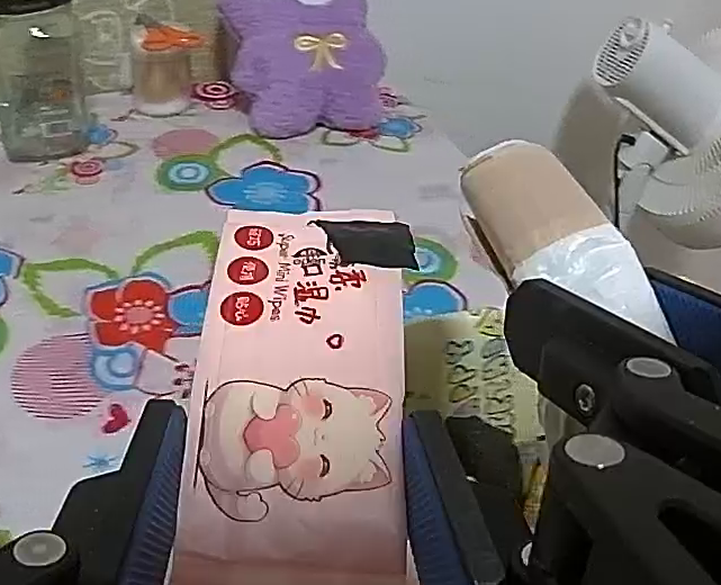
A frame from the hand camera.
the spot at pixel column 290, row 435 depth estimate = 12.1cm
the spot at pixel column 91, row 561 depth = 7.8cm
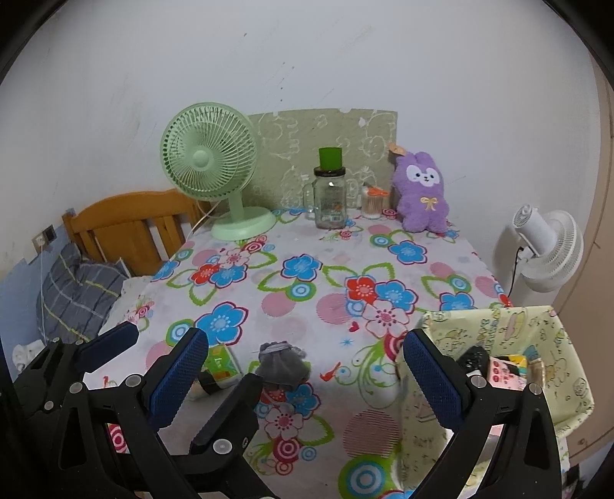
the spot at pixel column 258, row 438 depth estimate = 19.2cm
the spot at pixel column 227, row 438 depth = 6.8cm
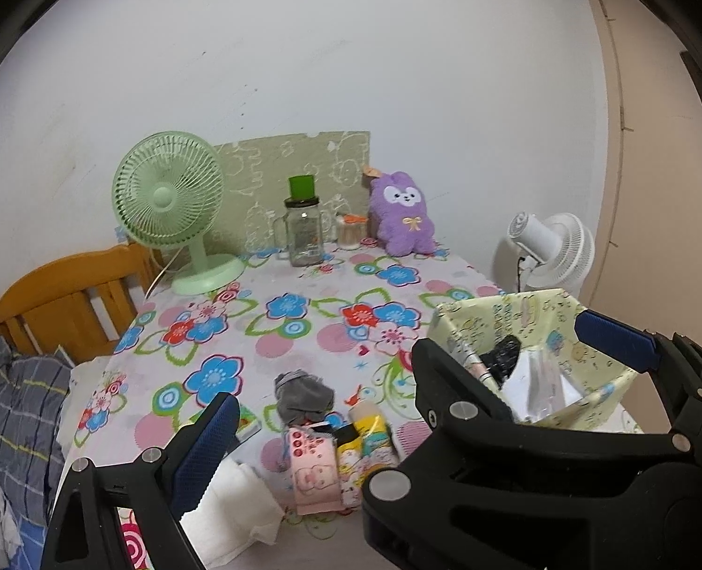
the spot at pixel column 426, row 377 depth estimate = 8.7cm
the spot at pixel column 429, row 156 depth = 70.3cm
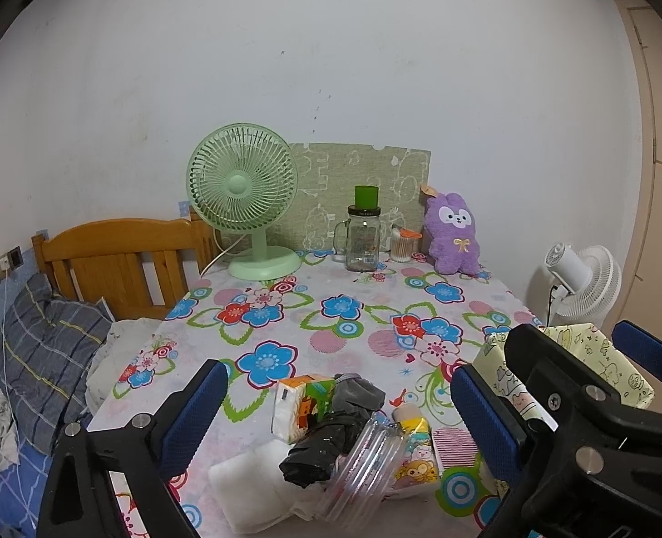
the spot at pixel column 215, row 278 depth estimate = 59.9cm
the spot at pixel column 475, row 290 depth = 54.6cm
